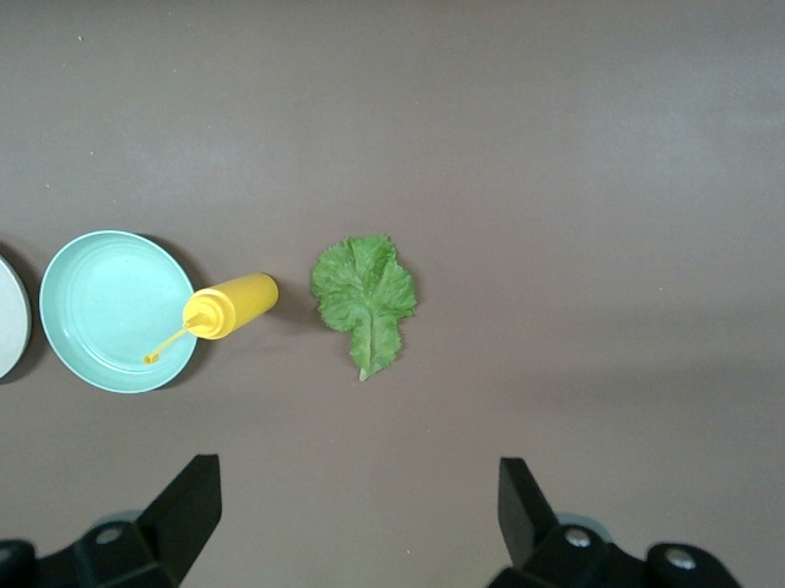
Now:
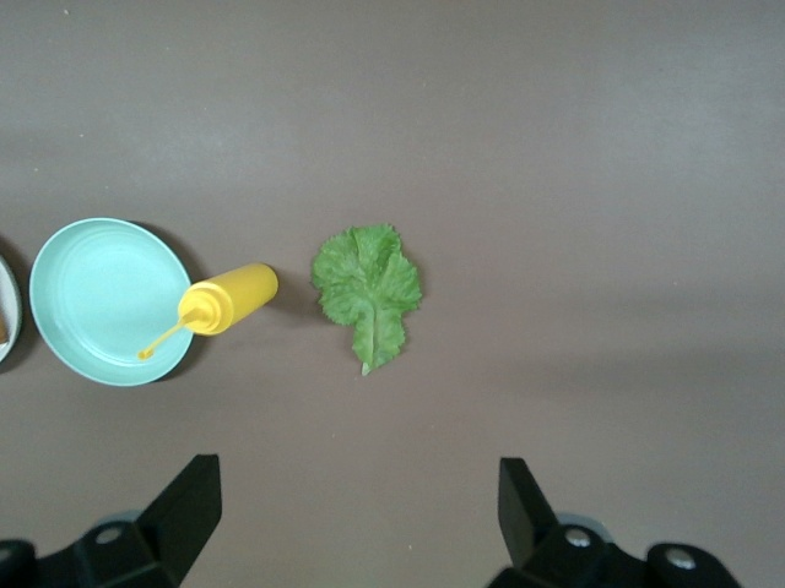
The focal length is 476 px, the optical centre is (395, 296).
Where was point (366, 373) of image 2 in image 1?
[363, 378]
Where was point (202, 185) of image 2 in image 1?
[206, 199]
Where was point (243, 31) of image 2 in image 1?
[245, 53]
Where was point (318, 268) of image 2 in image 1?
[316, 277]
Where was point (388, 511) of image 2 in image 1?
[386, 515]
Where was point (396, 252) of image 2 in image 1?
[392, 261]
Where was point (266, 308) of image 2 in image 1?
[267, 315]
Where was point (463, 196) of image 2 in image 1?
[454, 207]
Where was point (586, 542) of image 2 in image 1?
on the gripper
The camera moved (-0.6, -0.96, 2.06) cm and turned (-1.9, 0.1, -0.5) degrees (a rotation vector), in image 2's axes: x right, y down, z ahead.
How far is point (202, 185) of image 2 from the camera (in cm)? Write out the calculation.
Same point in image 1: (206, 199)
Lens distortion: small
Without the rotation = (206, 199) rotated by (1.9, -0.1, 0.5) degrees = (205, 181)
Disparity in y = 181 - 185 = -4 px, too small to triangulate
Depth by eye ≈ 53.2 cm
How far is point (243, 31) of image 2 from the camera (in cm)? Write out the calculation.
Same point in image 1: (245, 53)
Lens distortion: small
Without the rotation = (245, 53) rotated by (1.9, -0.1, 0.5) degrees = (244, 31)
Disparity in x = 244 - 243 = 1 px, too small to triangulate
Depth by eye ≈ 49.5 cm
